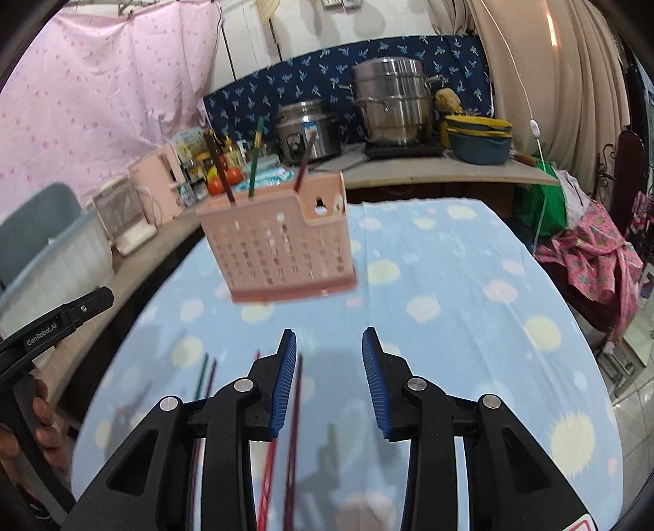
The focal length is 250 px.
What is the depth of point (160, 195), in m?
0.665
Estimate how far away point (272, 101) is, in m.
1.028
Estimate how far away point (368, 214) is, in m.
0.518
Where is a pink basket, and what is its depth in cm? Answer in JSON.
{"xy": [282, 244], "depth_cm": 30.0}
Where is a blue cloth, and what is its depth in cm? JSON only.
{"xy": [450, 292], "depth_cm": 29.7}
